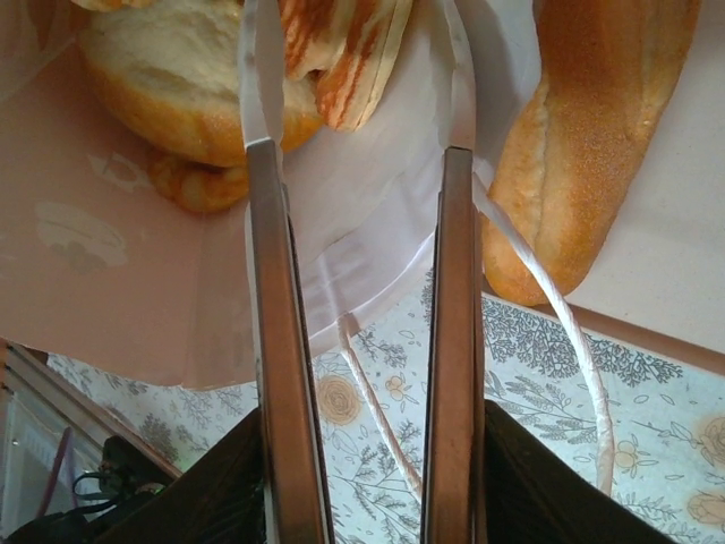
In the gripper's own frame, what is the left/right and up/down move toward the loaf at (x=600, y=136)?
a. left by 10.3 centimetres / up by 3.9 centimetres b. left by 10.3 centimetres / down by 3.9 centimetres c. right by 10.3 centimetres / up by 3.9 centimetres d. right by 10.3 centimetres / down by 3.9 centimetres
c
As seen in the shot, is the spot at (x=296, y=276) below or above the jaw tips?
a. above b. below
a
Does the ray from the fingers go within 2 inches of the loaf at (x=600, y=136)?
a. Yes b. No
b
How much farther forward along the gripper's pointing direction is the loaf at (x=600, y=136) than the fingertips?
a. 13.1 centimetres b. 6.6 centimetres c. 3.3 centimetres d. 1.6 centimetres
a
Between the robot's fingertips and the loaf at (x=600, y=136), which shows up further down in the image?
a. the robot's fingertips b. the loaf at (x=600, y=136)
a
